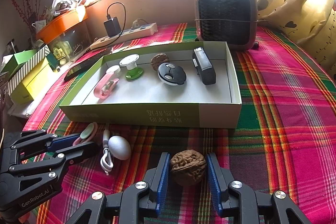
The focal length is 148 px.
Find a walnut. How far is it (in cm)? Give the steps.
Location: (187, 167)
Endpoints: (171, 173), (206, 162)
Size in pixels = sqrt((206 - 171)^2 + (173 - 162)^2) = 37 px
True size ≈ 2.8 cm
Depth = focal length * true size / size in pixels = 148 * 2.8 / 37 = 11.2 cm
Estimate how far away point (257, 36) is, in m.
0.319
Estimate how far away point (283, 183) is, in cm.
10.1
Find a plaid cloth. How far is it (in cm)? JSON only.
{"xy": [295, 127], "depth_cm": 13.5}
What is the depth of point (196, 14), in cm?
22.6
